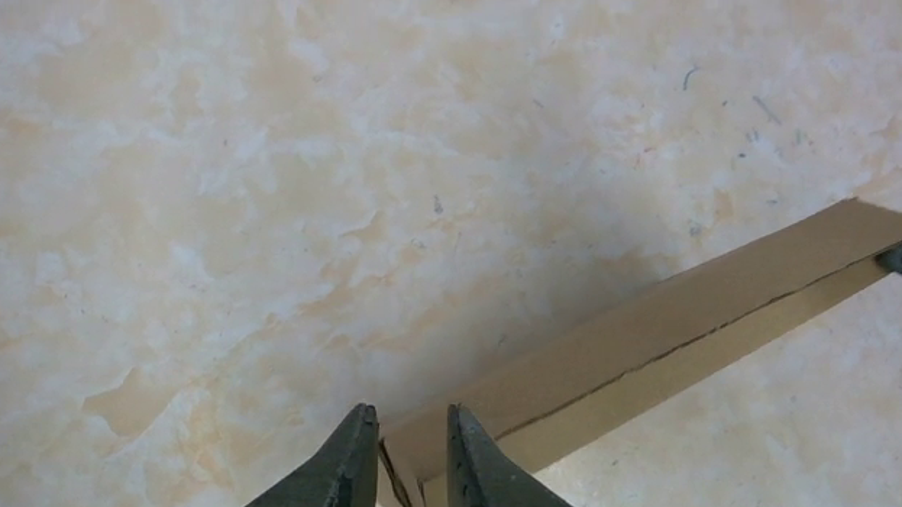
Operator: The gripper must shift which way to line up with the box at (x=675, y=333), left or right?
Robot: right
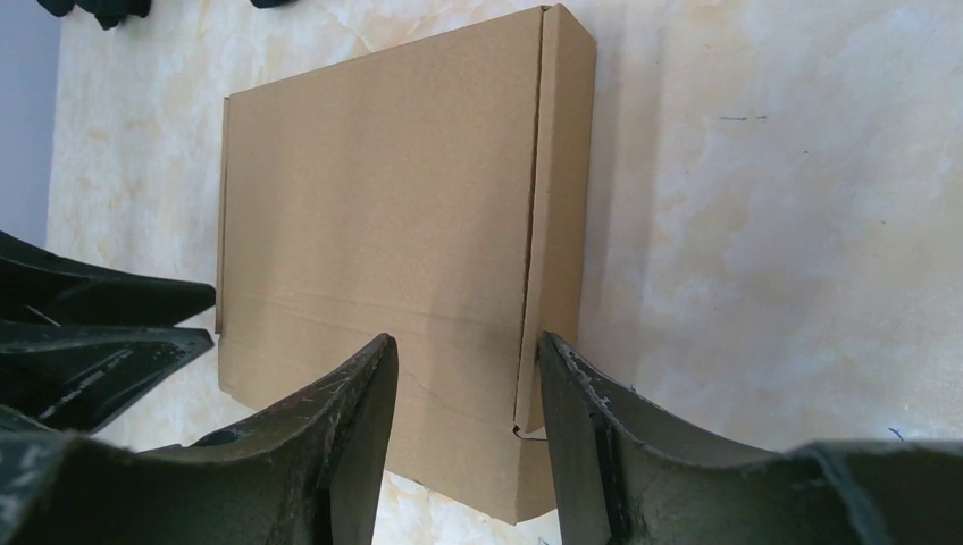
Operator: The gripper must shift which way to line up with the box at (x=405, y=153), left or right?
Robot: left
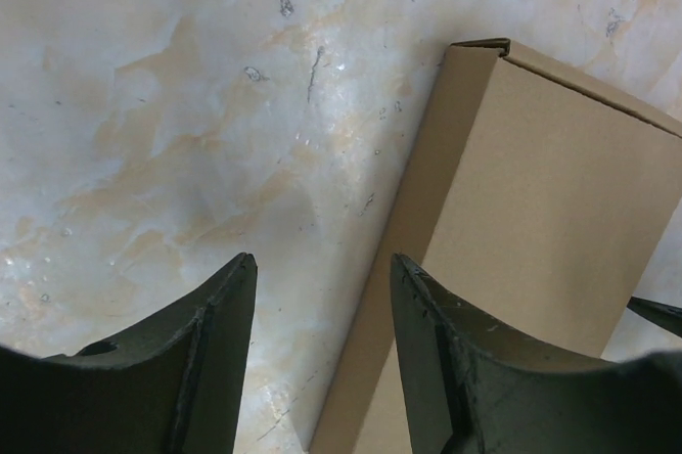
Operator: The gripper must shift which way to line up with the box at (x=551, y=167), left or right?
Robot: right
